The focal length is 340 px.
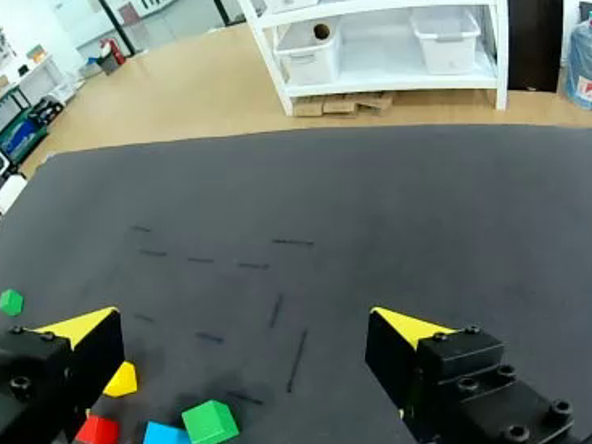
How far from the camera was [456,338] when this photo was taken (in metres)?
0.076

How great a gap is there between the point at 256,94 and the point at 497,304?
6.960ft

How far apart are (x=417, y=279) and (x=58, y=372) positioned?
27.6cm

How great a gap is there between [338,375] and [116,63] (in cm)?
496.2

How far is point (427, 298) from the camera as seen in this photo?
27.1cm

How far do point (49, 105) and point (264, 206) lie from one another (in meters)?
4.811

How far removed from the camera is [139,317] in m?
0.342

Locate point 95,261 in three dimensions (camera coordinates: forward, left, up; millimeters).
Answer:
(420, 280, -61)

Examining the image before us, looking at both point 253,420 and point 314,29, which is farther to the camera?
point 314,29

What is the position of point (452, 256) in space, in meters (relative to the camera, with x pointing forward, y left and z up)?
(0.287, -0.144, -0.033)

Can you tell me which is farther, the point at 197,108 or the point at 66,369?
the point at 197,108

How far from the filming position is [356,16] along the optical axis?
64.09 inches

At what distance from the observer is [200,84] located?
250.4cm

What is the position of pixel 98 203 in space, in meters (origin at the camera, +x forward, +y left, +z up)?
(0.508, 0.332, 0.027)

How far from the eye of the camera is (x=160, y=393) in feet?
0.915

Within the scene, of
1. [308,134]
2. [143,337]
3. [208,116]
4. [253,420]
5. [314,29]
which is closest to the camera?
[253,420]

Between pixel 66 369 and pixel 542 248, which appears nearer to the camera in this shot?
pixel 66 369

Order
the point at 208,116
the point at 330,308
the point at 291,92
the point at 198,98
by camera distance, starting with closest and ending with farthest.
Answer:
the point at 330,308, the point at 291,92, the point at 208,116, the point at 198,98

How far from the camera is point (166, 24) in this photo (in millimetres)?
3498

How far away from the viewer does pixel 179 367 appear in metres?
0.293

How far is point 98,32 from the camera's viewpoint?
145.41 inches

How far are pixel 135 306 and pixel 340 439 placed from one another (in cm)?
26.5

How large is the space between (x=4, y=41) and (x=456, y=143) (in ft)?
17.325
